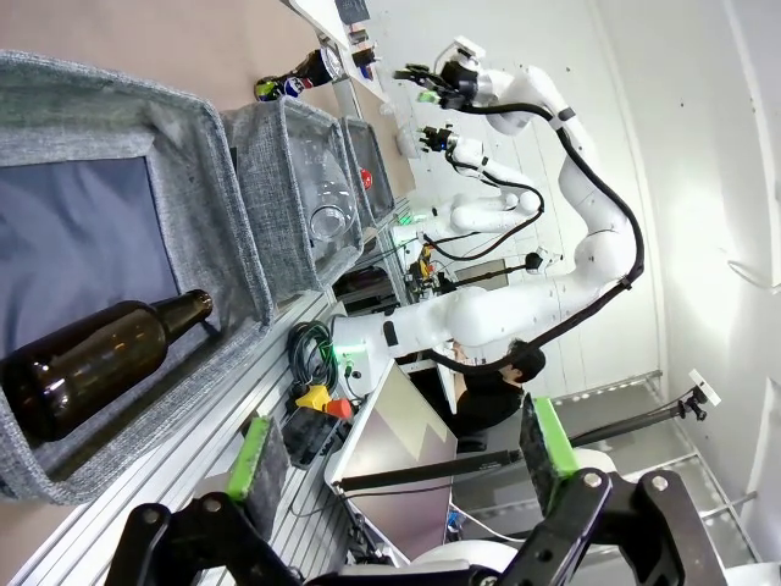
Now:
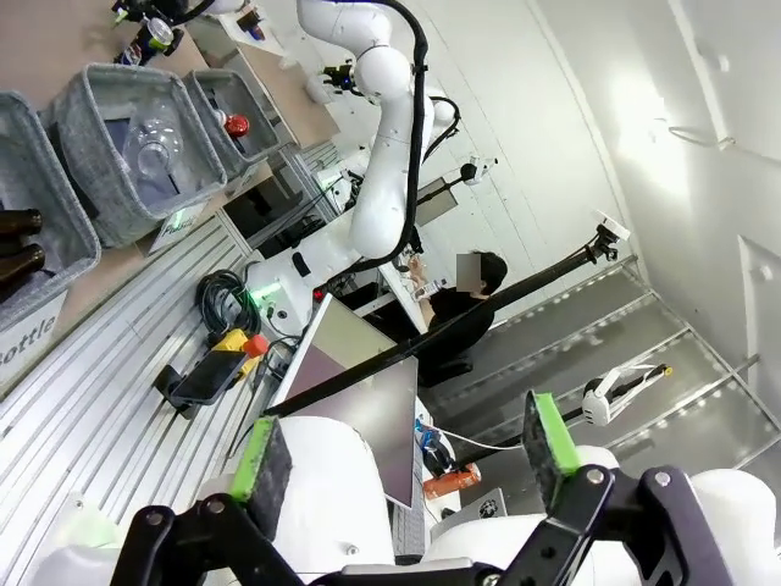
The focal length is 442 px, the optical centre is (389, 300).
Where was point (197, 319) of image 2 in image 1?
[284, 365]
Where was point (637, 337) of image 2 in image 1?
[645, 451]
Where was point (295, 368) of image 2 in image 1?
[359, 431]
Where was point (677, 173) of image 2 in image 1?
[724, 305]
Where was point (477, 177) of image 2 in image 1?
[541, 269]
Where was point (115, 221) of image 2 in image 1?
[277, 280]
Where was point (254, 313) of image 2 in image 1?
[333, 369]
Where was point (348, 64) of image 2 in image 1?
[448, 129]
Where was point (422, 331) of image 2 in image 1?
[452, 404]
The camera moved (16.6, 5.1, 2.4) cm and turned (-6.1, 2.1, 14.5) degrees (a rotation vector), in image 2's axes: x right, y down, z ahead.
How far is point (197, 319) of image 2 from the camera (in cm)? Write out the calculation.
Match in image 1: (284, 365)
Lens distortion: too large to triangulate
Depth ≈ 78.6 cm
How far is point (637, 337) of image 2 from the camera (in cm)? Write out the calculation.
Match in image 1: (645, 451)
Lens distortion: too large to triangulate
Depth ≈ 296.5 cm
